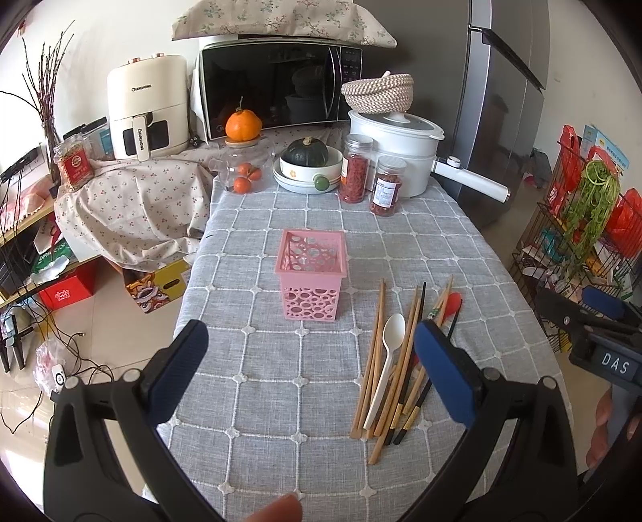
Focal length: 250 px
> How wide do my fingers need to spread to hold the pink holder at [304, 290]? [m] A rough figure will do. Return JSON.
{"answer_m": 0.07}
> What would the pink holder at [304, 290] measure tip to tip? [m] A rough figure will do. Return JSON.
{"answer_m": 0.12}
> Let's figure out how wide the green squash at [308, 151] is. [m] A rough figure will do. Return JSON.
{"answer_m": 0.10}
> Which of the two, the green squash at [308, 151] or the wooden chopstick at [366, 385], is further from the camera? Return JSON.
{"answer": "green squash"}
